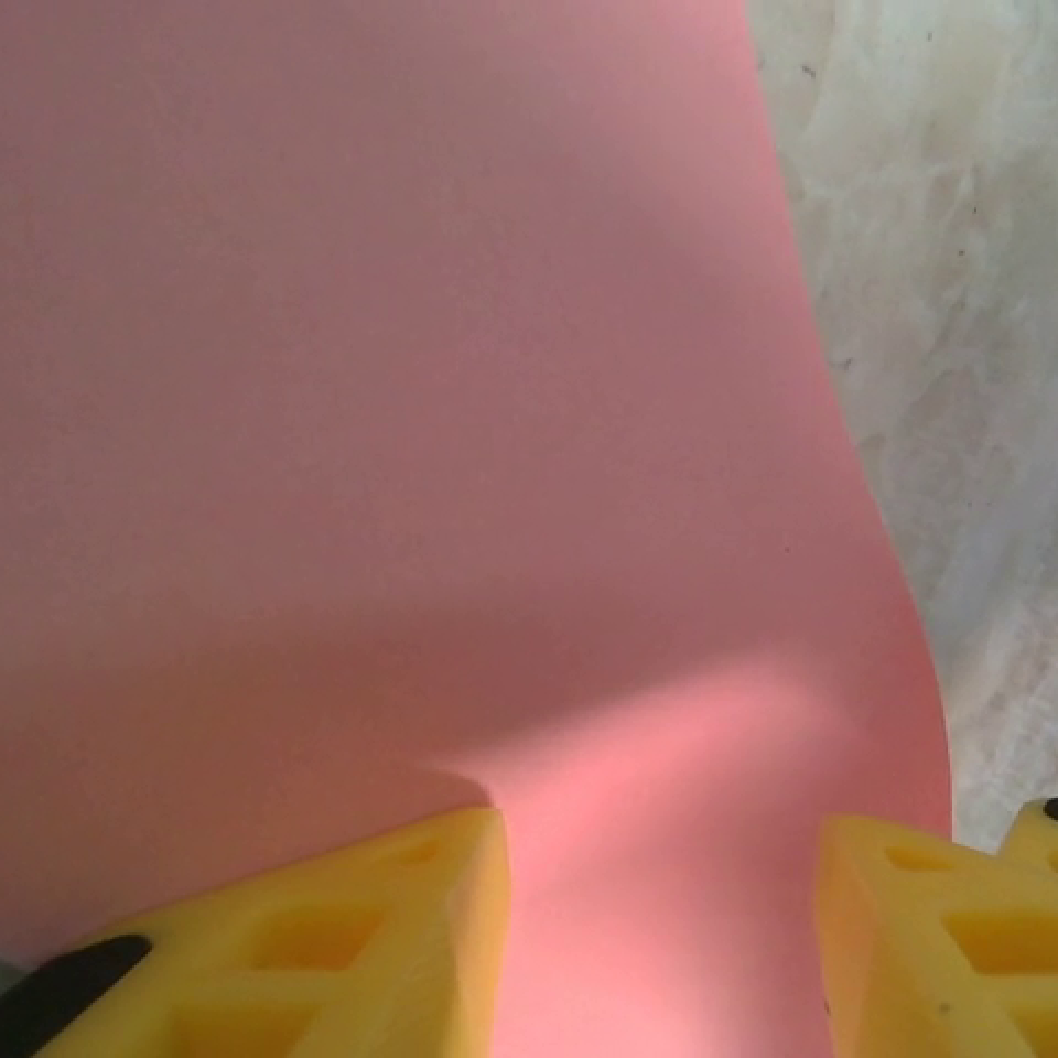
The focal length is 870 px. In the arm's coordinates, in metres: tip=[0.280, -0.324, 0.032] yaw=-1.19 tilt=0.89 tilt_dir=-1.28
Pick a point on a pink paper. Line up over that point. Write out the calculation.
Pink paper: pixel (413, 479)
Going straight down, the gripper lands at: (572, 792)
Gap right in the image ≈ -0.013 m
Gap up in the image ≈ 0.045 m
Image right, in the arm's axes = (cos(yaw), sin(yaw)) = (cos(-1.19), sin(-1.19)) = (0.372, -0.928)
Image up, in the arm's axes = (-sin(yaw), cos(yaw)) = (0.928, 0.372)
Move = gap right × image right + gap up × image up = -0.013 × (0.372, -0.928) + 0.045 × (0.928, 0.372) = (0.037, 0.029) m
Goal = tip + move = (0.280, -0.324) + (0.037, 0.029) = (0.317, -0.295) m
Length of the move = √(0.037² + 0.029²) = 0.047 m
Lined up already (within 0.02 m)? 0.047 ≥ 0.02, so no
